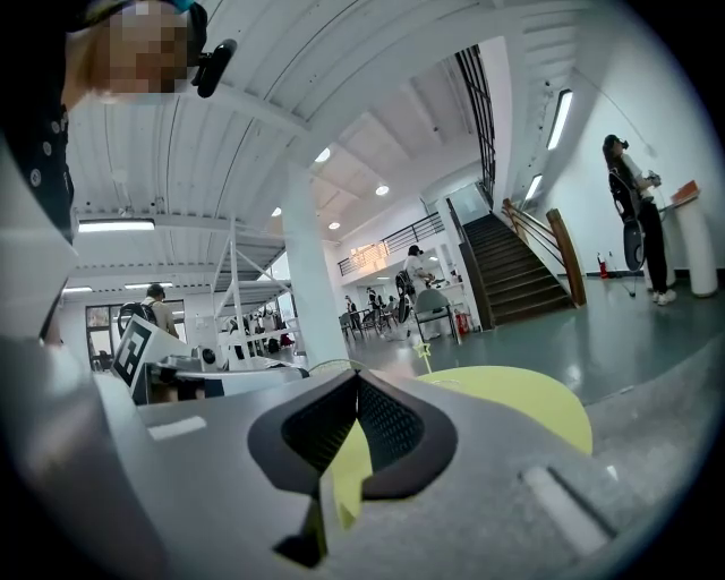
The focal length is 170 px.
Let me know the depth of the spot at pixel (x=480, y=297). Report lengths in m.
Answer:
It's about 2.090 m away.
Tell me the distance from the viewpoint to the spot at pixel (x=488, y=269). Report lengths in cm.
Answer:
Roughly 293.3 cm from the viewpoint.
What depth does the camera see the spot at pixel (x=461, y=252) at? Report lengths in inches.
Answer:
It's about 88.5 in away.
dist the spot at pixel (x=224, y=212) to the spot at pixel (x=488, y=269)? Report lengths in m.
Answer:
About 4.712 m apart.
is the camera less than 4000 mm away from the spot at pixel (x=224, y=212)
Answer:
Yes
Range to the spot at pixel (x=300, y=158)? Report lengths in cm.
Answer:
Its depth is about 142.3 cm.
